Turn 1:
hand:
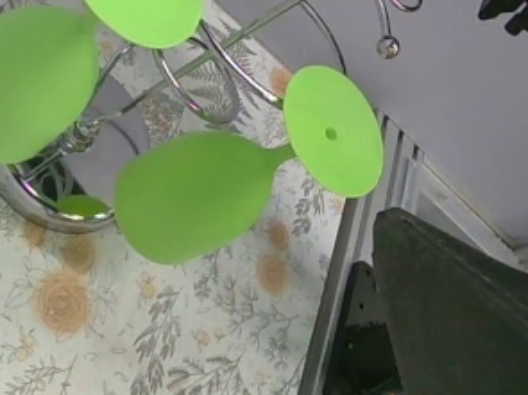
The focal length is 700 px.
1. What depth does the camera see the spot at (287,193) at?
28.1 inches
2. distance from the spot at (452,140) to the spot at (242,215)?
20.3 inches
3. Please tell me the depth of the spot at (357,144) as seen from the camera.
15.5 inches
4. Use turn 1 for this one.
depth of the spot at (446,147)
35.3 inches
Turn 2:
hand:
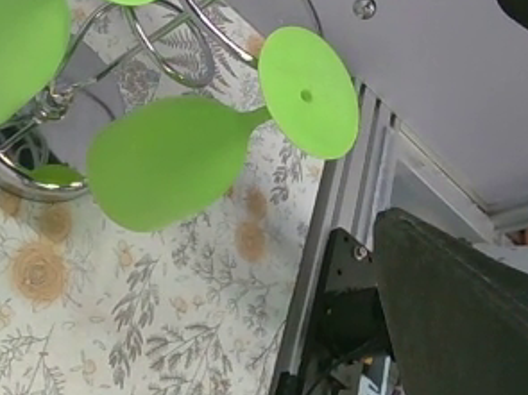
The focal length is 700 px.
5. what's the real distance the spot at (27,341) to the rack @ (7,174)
4.7 inches
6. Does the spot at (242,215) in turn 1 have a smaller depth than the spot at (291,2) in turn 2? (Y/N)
Y
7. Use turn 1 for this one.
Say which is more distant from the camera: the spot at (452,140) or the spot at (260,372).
the spot at (452,140)
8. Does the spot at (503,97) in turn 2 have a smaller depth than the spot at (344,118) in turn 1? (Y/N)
N
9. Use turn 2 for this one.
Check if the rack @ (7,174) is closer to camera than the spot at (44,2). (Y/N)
N
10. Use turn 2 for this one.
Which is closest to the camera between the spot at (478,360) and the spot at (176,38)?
the spot at (478,360)
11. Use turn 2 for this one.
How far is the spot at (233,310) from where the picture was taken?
24.5 inches
